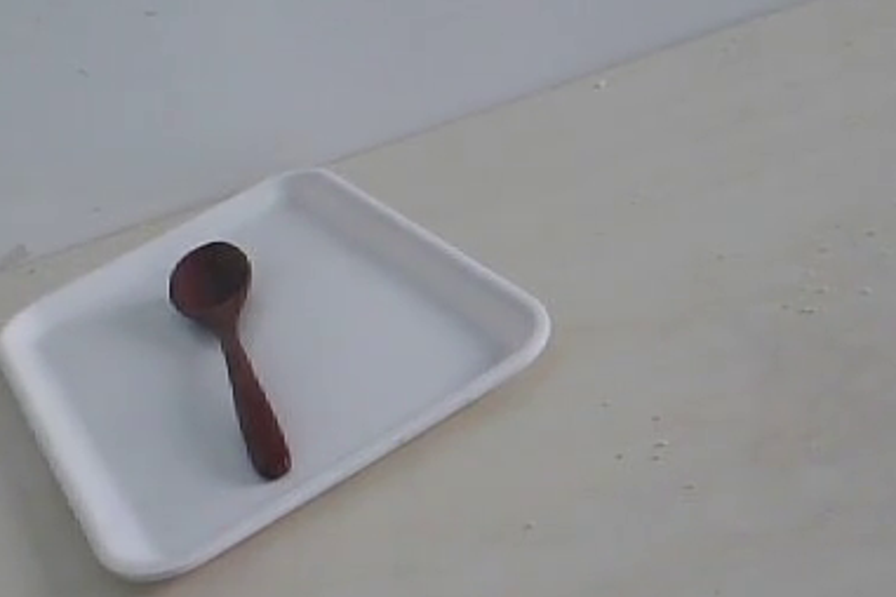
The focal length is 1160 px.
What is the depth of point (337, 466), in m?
0.43
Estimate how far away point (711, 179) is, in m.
0.53
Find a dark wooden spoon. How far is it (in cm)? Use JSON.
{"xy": [215, 276], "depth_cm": 56.3}
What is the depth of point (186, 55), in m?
0.62
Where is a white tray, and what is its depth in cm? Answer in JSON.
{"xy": [375, 330], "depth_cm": 50.9}
